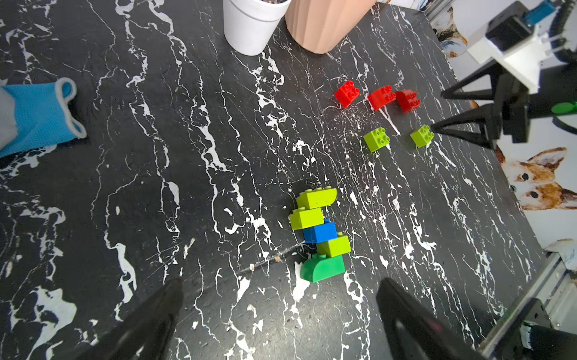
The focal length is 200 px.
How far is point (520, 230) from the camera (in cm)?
47.8
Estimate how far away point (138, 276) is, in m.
0.195
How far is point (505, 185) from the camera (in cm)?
50.7
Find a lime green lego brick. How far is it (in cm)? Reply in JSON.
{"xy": [317, 198], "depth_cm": 25.5}
